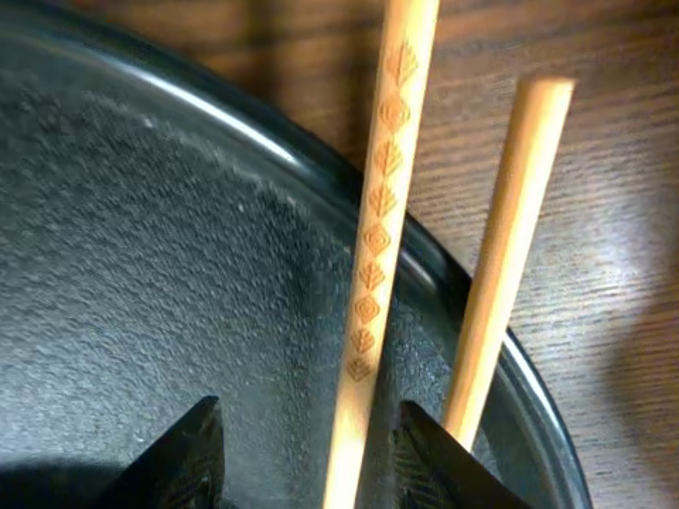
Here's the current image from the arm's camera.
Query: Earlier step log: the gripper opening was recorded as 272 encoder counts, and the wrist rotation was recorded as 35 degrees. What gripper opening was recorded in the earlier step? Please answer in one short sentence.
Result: The recorded gripper opening was 272 encoder counts.
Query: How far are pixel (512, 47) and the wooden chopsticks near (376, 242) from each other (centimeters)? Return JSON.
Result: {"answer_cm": 5.8}
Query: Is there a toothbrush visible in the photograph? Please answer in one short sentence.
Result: No, there is no toothbrush visible in the photograph.
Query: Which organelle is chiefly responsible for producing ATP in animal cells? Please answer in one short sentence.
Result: The mitochondrion is chiefly responsible for producing ATP in animal cells.
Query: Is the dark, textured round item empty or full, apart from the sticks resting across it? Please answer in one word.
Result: Empty
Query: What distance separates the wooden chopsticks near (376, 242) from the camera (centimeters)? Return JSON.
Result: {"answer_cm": 8.1}
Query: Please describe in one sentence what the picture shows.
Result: The picture shows two light wooden sticks resembling chopsticks, one of them bearing a decorative pattern, over the rim of a dark, textured round item on a wooden surface, with black gripper tips at the lower edge.
